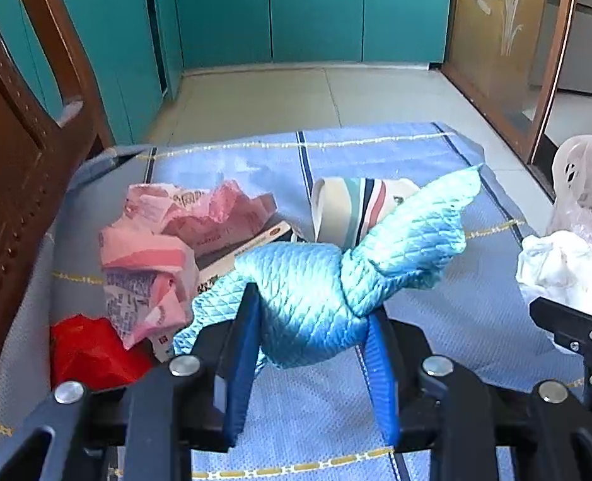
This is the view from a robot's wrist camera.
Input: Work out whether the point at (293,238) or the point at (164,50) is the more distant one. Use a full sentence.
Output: Between the point at (164,50) and the point at (293,238), the one that lies farther from the camera is the point at (164,50).
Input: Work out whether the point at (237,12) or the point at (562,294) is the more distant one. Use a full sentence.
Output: Between the point at (562,294) and the point at (237,12), the one that lies farther from the camera is the point at (237,12).
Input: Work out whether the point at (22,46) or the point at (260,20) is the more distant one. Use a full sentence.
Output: Between the point at (260,20) and the point at (22,46), the one that lies farther from the camera is the point at (260,20).
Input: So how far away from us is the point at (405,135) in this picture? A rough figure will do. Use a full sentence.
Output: The scene depth at the point at (405,135) is 41 centimeters.
